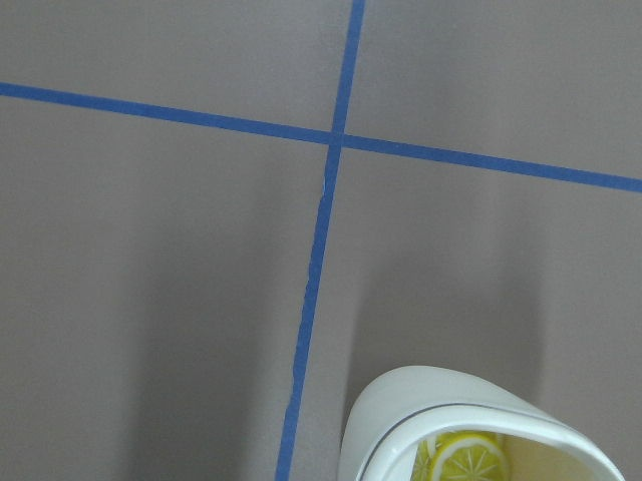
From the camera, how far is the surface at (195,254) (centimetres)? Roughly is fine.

About 35cm.

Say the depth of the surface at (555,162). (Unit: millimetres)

Looks like 361mm.

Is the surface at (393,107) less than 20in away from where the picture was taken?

Yes.

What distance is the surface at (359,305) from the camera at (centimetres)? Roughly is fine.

Estimated at 35cm.

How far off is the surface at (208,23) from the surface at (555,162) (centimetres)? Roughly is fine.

Roughly 29cm.

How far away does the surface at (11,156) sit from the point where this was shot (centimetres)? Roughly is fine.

About 36cm from the camera.

